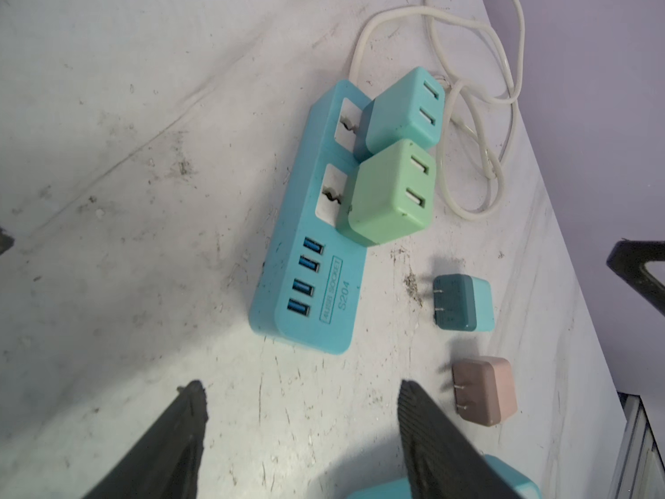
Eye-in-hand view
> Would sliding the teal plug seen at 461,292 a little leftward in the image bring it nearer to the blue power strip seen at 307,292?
Yes
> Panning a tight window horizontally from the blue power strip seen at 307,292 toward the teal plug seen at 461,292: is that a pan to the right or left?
Right
